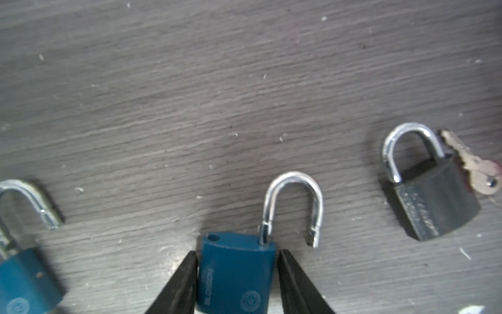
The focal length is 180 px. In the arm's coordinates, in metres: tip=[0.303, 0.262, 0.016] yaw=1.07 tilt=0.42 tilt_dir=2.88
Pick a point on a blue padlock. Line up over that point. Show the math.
Blue padlock: pixel (234, 274)
Where the gripper would land: (237, 259)
Gap right in the image ≈ 0.000 m
Gap up in the image ≈ 0.001 m
Image right, in the arm's axes = (cos(yaw), sin(yaw)) = (cos(1.07), sin(1.07)) = (0.480, 0.877)
Image up, in the arm's axes = (-sin(yaw), cos(yaw)) = (-0.877, 0.480)
Move = gap right × image right + gap up × image up = 0.000 × (0.480, 0.877) + 0.001 × (-0.877, 0.480) = (-0.001, 0.000) m
Goal = tip + move = (0.303, 0.262) + (-0.001, 0.000) = (0.302, 0.262) m
Length of the move = √((-0.001)² + 0.000²) = 0.001 m
Lined up before moving (within 0.02 m)? 0.001 < 0.02, so yes
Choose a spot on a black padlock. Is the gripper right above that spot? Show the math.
Black padlock: pixel (434, 207)
Where the gripper would land: (237, 259)
Gap right in the image ≈ 0.092 m
Gap up in the image ≈ 0.031 m
Image right, in the arm's axes = (cos(yaw), sin(yaw)) = (cos(1.07), sin(1.07)) = (0.480, 0.877)
Image up, in the arm's axes = (-sin(yaw), cos(yaw)) = (-0.877, 0.480)
Move = gap right × image right + gap up × image up = 0.092 × (0.480, 0.877) + 0.031 × (-0.877, 0.480) = (0.017, 0.096) m
Goal = tip + move = (0.303, 0.262) + (0.017, 0.096) = (0.320, 0.358) m
Length of the move = √(0.017² + 0.096²) = 0.097 m
Lined up (within 0.02 m)? 0.097 ≥ 0.02, so no
